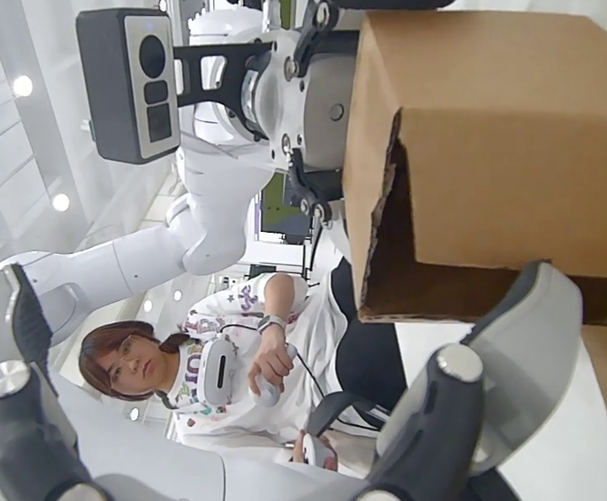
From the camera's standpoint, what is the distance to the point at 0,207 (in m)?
4.418

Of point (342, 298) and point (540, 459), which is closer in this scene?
point (540, 459)

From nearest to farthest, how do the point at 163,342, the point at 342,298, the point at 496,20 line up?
the point at 496,20, the point at 342,298, the point at 163,342

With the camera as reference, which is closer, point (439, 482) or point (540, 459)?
point (439, 482)

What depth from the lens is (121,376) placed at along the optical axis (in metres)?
0.917

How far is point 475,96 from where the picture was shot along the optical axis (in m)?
0.094

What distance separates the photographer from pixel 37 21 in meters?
4.580

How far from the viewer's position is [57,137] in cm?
508.5

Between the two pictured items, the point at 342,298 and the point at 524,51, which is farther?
the point at 342,298

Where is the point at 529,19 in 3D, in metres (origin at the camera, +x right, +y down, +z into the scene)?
(0.076, -0.077, 0.137)

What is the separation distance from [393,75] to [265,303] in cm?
92.4

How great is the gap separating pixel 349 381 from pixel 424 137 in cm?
78.8

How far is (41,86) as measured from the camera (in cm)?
478.2

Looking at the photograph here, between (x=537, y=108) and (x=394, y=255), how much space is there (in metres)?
0.063

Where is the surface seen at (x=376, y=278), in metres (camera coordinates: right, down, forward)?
(0.024, 0.009, 0.142)

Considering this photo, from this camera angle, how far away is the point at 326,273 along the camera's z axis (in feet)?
3.414

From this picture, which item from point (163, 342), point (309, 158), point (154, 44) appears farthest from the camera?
point (163, 342)

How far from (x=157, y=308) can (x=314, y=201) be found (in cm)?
644.3

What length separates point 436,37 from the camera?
4.83 inches

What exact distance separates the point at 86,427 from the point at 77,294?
0.708ft

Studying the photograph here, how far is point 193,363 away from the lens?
1001 millimetres

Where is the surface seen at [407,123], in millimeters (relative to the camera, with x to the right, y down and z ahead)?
(23, -29, 92)

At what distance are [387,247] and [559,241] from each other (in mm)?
51
